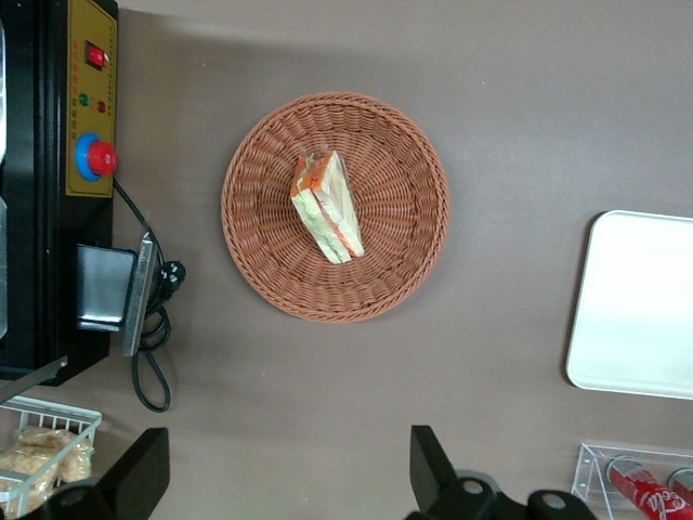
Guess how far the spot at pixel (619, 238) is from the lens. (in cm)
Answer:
58.9 centimetres
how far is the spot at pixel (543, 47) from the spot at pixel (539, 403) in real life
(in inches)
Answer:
19.8 inches
